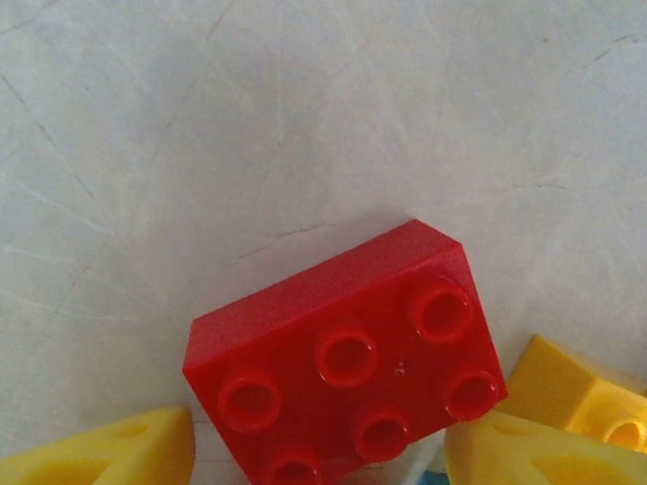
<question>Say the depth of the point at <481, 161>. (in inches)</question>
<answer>3.5 inches</answer>
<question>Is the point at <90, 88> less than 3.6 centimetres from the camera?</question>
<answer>no</answer>
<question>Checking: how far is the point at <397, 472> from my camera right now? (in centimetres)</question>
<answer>10.4 centimetres</answer>
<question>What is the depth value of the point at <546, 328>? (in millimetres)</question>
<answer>101 millimetres</answer>
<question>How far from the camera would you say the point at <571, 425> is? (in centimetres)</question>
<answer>8.4 centimetres</answer>
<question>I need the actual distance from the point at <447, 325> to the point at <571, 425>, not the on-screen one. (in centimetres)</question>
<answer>3.8 centimetres</answer>
